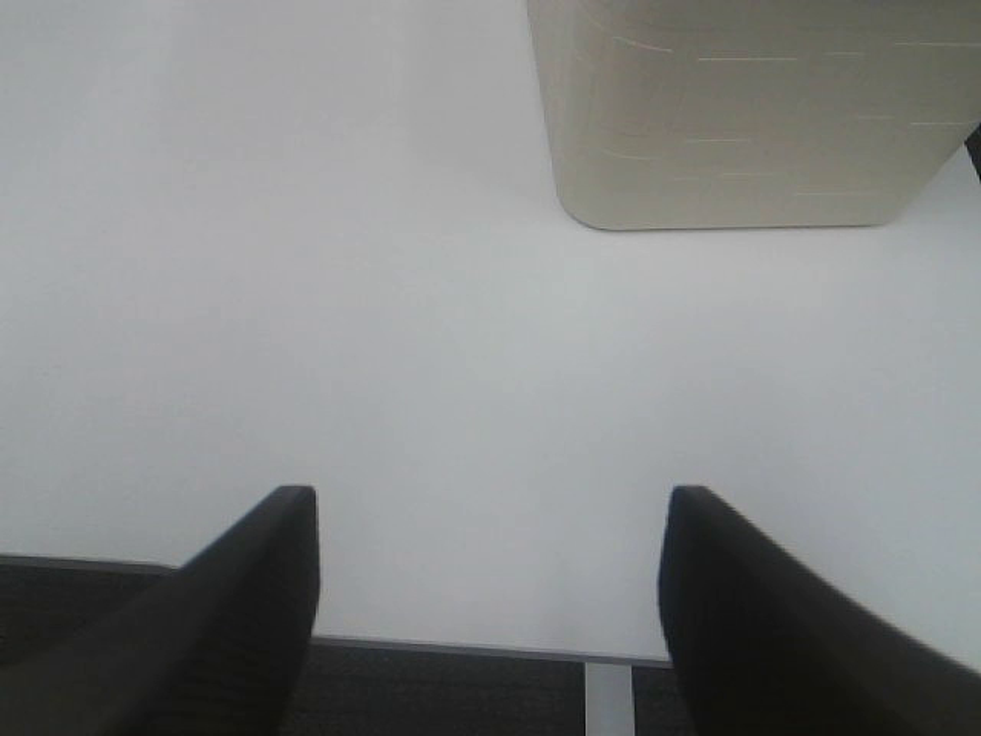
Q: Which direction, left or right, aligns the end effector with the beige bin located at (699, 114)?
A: right
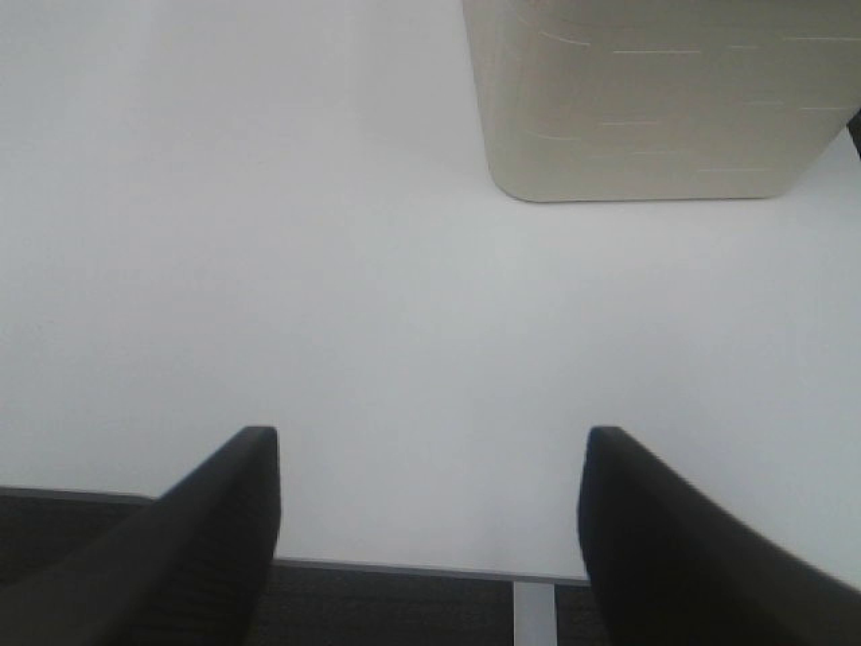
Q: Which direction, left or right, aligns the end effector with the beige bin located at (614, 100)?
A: right
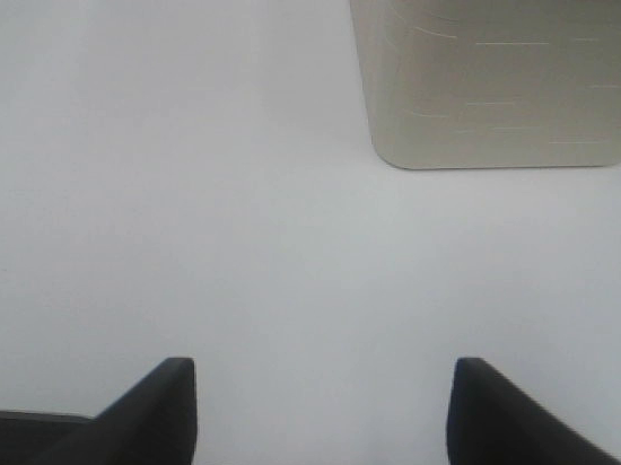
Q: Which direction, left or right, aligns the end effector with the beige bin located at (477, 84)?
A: right
